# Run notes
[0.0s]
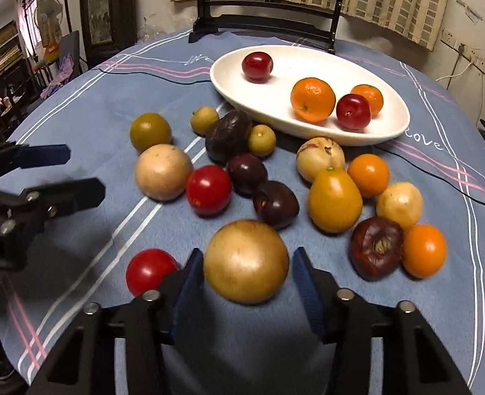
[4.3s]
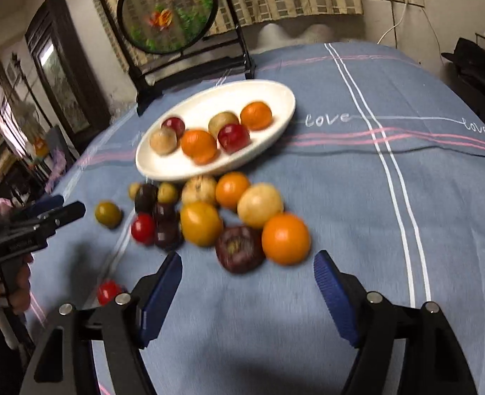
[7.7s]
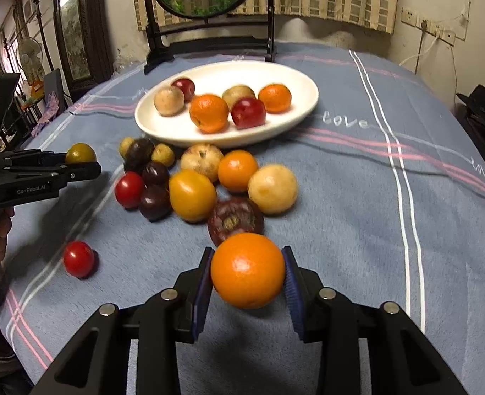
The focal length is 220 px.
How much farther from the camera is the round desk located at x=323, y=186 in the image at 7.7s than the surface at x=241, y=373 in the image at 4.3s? 2.9 inches.
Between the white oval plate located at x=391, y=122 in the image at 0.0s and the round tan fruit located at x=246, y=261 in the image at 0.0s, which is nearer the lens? The round tan fruit.
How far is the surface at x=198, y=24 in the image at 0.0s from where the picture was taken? About 16.8 inches.
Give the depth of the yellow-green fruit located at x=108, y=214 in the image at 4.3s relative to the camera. About 9.8 inches.
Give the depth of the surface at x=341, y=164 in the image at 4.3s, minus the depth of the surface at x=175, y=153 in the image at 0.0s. 2.5 inches.
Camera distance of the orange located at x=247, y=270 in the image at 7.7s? About 3.6 inches.
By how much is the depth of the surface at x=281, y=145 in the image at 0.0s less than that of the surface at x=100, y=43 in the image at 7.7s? 32.4 inches.
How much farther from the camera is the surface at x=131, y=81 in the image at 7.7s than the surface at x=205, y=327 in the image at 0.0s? 13.8 inches.
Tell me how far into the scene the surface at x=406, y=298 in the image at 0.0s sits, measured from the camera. About 4.2 inches.
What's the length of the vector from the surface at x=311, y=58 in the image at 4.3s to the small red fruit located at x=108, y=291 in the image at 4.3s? About 23.3 inches.
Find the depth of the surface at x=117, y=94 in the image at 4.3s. About 53.6 inches.
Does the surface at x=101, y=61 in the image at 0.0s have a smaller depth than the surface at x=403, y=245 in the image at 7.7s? Nope.
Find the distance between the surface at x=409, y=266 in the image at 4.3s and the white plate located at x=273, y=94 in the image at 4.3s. About 12.2 inches.
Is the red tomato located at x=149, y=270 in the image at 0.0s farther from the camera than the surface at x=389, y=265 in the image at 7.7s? Nope.
